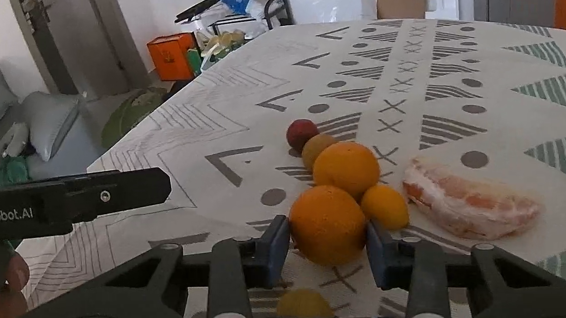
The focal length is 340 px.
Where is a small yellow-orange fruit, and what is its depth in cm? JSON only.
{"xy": [385, 207], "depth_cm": 17.5}
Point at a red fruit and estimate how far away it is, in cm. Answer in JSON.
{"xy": [302, 132], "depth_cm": 24.4}
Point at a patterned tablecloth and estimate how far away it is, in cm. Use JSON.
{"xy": [411, 70], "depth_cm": 31.4}
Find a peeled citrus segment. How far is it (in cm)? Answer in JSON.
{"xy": [470, 207], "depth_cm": 16.3}
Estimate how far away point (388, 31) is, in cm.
40.8
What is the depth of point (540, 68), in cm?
27.6
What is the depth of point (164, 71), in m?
2.375
